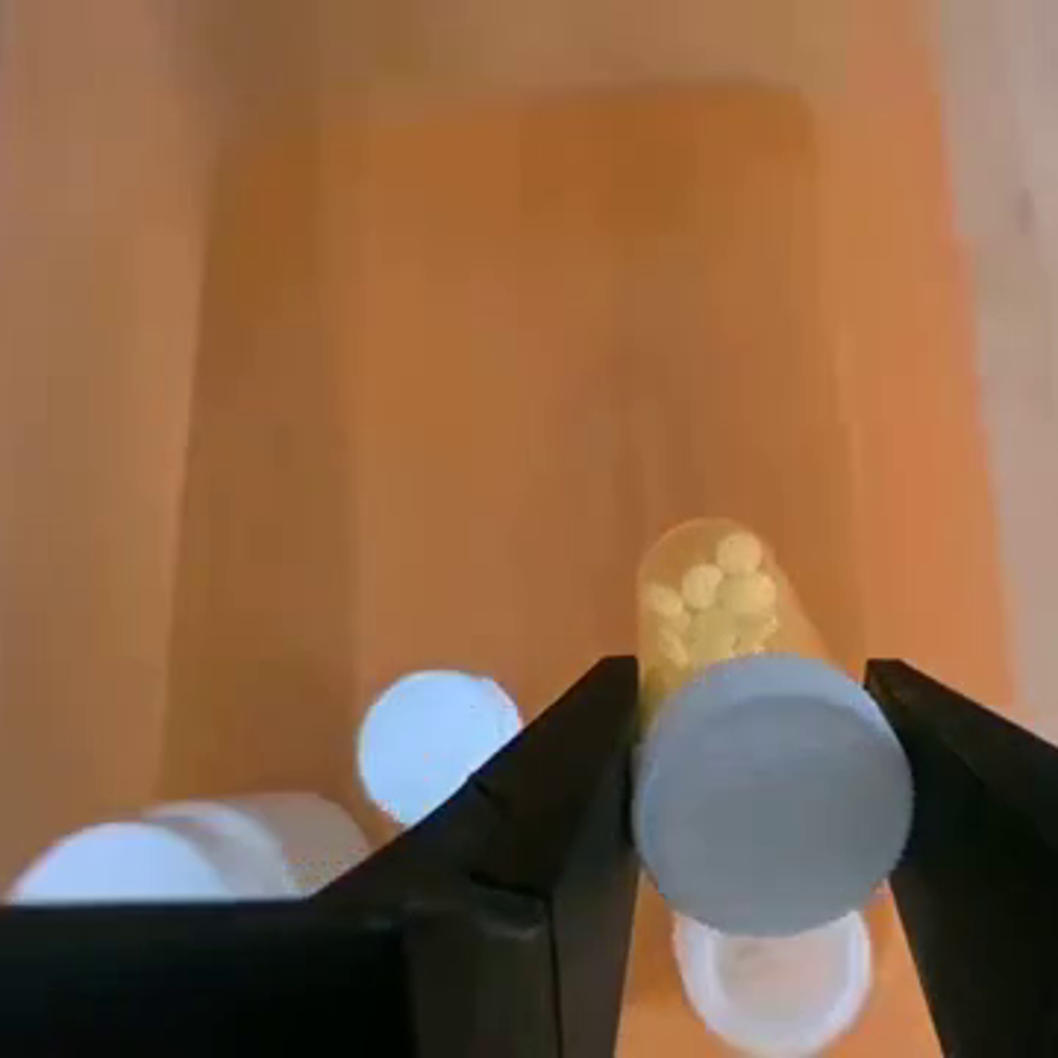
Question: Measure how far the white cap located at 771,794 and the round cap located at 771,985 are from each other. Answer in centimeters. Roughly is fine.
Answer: ~8 cm

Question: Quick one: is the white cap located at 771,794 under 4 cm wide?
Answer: Yes

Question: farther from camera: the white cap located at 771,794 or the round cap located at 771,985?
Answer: The round cap

